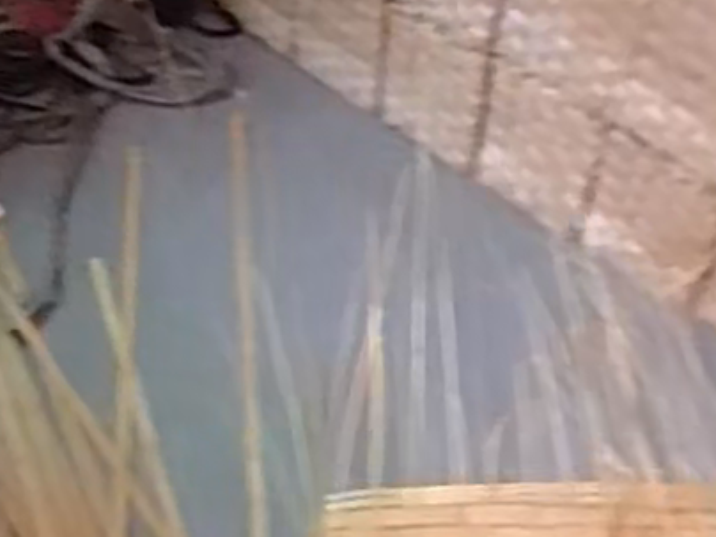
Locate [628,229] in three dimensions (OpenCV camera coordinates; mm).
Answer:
(352, -51, 1660)

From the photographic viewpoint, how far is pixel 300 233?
1700mm

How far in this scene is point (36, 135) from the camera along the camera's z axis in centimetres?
189.6

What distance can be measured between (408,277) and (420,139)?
1.042 feet

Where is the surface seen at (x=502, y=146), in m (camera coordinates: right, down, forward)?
(0.201, -0.172, 1.764)

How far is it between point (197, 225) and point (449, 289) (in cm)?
37.7

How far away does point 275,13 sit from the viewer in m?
2.00

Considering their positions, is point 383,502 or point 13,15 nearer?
point 383,502

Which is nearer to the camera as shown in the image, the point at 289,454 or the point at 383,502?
the point at 383,502

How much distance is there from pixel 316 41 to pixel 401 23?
0.22 metres

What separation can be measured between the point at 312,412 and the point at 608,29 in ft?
1.93

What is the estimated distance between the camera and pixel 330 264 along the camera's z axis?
1.64 meters

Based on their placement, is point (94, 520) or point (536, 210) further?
point (536, 210)

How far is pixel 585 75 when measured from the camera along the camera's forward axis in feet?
5.25

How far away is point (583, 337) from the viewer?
1.57m

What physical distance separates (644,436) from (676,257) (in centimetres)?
25.0

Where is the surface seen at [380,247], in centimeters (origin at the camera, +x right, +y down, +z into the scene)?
(2.9, -2.8, 165.6)

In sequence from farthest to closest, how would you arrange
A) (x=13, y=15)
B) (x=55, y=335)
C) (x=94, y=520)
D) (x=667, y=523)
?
(x=13, y=15) → (x=55, y=335) → (x=94, y=520) → (x=667, y=523)

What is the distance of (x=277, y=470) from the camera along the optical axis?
1.50m

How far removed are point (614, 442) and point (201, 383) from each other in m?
0.51

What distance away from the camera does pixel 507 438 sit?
5.021 feet

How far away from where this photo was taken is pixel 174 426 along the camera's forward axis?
60.34 inches

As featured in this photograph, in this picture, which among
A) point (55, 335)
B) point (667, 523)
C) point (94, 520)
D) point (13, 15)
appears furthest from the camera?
point (13, 15)
